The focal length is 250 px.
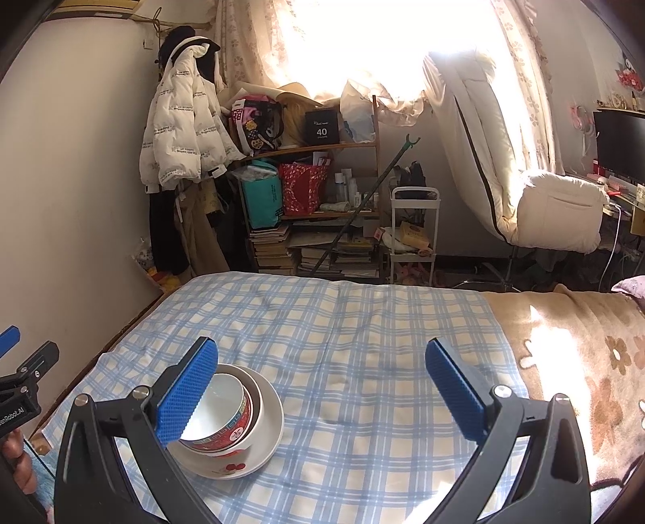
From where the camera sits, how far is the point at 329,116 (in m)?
0.968

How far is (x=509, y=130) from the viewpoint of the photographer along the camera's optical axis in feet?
1.634

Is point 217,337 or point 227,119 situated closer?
point 217,337

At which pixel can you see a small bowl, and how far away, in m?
(226,418), 0.210 m

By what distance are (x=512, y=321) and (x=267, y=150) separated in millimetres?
1168

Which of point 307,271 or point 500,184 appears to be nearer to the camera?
point 500,184

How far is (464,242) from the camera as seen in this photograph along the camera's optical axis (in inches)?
51.81

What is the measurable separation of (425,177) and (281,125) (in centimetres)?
77.2

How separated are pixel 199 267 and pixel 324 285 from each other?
3.022 feet

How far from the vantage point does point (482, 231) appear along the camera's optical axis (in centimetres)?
125.2

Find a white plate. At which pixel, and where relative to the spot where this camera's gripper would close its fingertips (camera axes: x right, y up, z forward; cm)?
(267, 438), offset (-7.4, -19.1, 13.9)

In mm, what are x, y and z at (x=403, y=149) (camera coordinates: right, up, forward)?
(350, 504, 936)

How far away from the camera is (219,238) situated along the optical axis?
1276 millimetres

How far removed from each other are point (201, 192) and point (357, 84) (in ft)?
3.006

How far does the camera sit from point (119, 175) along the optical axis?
0.938m

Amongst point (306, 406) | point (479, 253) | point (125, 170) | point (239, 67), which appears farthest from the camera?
point (479, 253)

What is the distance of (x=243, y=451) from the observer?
254mm

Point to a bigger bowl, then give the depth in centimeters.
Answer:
[254,398], 26.9 centimeters

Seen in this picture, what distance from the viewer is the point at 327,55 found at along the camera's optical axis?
903 millimetres

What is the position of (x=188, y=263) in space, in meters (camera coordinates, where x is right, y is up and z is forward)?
(-0.709, 0.020, 1.188)

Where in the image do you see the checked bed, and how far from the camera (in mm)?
(342,342), 432 mm
